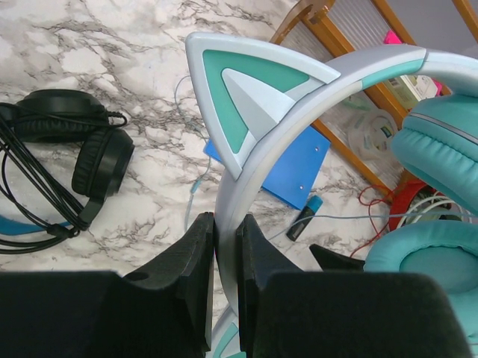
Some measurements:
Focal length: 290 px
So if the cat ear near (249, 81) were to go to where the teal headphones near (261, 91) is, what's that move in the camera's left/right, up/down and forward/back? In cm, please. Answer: Right by 0.4 cm, down by 0.3 cm, forward by 0.1 cm
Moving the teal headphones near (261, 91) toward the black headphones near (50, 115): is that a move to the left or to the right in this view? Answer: Left
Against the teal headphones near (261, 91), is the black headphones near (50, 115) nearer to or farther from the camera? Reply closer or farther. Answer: Farther
